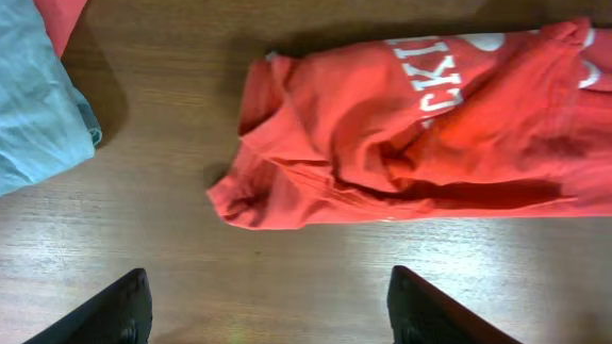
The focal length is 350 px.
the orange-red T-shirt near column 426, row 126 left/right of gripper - Right.
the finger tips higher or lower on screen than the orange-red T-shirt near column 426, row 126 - Lower.
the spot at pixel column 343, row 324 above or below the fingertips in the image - Below.
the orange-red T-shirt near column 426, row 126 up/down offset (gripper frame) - 27 mm down.
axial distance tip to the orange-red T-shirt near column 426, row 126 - 203 mm.
